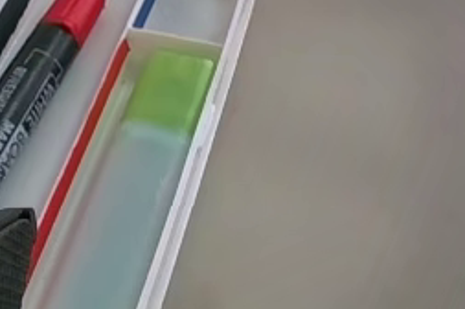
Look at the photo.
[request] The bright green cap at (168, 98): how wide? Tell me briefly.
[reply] It's about 2.5cm across.
